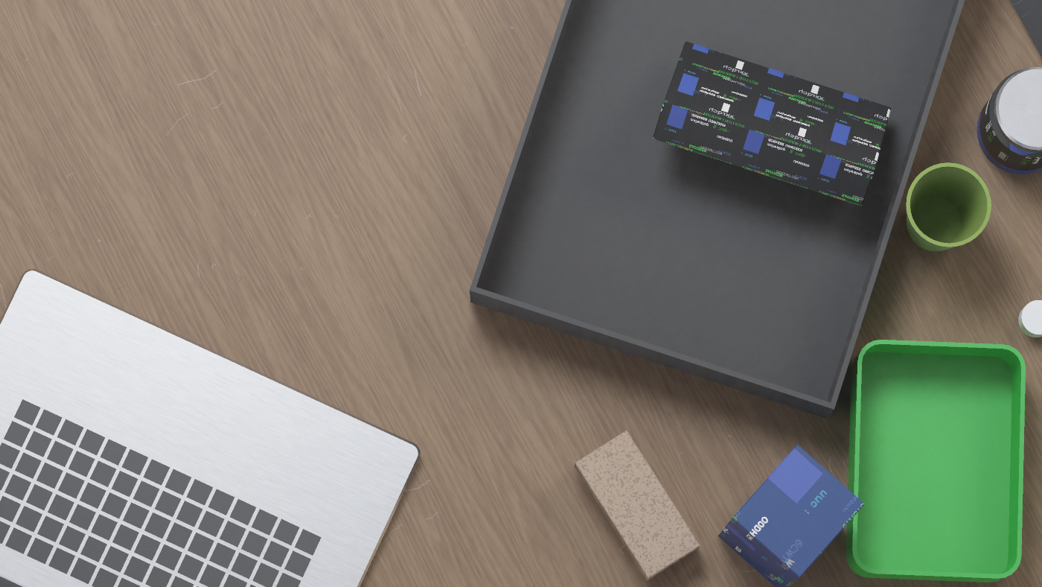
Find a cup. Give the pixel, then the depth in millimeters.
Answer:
(947,207), 3083 millimeters

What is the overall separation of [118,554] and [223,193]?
0.303m

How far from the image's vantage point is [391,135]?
3.095 metres

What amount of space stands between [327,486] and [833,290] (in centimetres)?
43.5

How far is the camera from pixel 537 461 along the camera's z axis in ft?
10.042

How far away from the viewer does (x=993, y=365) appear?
10.066ft

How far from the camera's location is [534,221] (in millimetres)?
3083

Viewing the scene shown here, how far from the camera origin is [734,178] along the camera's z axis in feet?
10.129

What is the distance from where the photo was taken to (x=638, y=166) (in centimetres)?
308.9

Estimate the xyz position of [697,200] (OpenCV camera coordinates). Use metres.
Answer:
(0.142, -0.075, 3.085)

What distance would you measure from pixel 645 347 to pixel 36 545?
508 millimetres

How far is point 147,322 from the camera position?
10.049 ft

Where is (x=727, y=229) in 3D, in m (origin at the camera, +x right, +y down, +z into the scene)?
(0.166, -0.051, 3.082)

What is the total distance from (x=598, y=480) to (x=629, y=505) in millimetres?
32

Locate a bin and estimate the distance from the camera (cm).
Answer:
[936, 460], 305.8 cm

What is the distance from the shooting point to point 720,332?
3.071 metres
